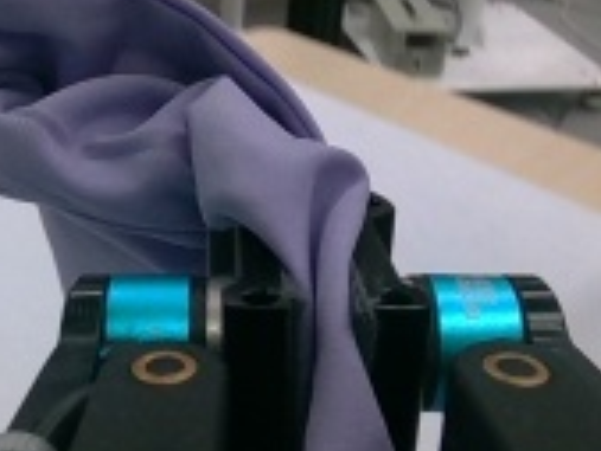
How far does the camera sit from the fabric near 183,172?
I'd say 116 mm.

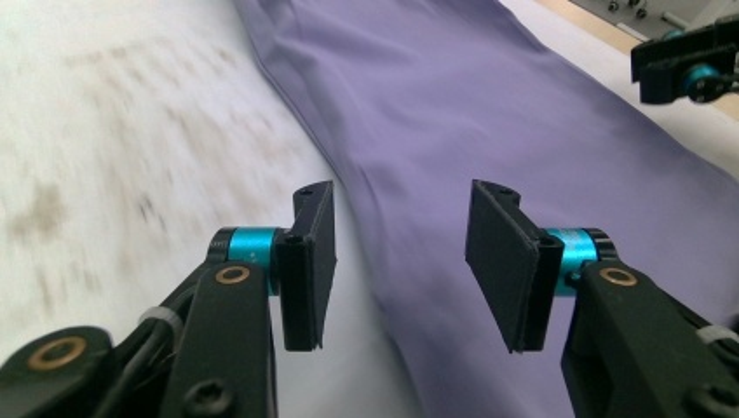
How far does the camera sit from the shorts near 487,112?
I'd say 223 mm.

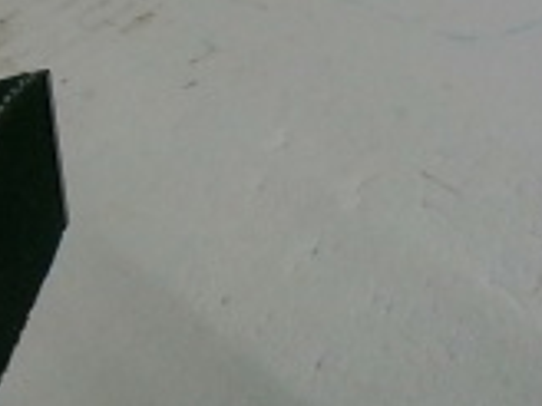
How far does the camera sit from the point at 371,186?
I'd say 211 mm.

